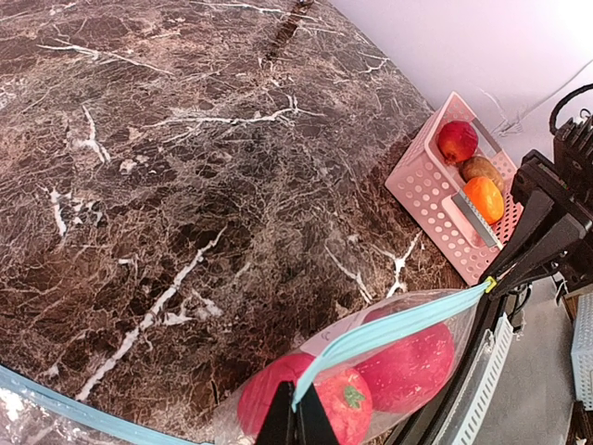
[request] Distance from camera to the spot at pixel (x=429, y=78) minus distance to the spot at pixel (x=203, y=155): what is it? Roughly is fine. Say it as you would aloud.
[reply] thirty-five centimetres
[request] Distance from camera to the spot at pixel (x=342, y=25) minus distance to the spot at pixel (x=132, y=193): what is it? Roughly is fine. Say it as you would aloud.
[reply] thirty-six centimetres
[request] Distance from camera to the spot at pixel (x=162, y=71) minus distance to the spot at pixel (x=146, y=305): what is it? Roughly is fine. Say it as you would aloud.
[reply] ten centimetres
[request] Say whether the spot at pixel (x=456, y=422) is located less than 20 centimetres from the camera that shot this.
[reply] no
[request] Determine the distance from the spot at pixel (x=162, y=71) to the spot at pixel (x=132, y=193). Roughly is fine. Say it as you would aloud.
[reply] sixteen centimetres
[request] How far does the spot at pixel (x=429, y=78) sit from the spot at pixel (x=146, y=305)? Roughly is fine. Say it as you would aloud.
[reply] seventy-two centimetres
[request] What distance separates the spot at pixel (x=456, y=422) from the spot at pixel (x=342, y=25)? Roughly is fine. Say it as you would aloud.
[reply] seventy-three centimetres
